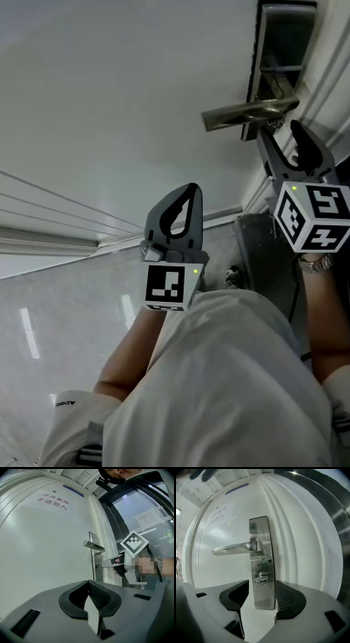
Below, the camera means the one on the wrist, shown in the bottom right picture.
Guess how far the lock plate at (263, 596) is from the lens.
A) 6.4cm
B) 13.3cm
B
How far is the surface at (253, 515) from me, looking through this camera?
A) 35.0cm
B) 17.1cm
B
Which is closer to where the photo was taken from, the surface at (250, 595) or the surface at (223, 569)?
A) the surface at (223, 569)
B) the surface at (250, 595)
B
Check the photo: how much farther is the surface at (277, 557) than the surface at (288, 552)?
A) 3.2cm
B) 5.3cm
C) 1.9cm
A
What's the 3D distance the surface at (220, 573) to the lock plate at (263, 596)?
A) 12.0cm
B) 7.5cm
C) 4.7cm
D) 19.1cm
D
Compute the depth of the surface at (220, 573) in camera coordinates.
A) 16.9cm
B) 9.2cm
A
